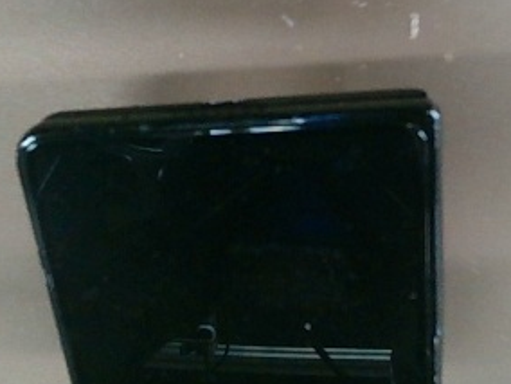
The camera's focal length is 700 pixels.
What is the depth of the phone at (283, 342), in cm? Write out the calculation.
Physical span ≈ 7.1 cm
Edges: (64, 347), (438, 339)
Span in the image = √((438 - 64)² + (347 - 339)²) = 374 px
Distance = focal length × physical span / span in the image = 700 × 7.1 / 374 = 13.3 cm
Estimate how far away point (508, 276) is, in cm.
18.5
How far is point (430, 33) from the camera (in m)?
0.16
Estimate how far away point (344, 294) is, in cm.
12.5
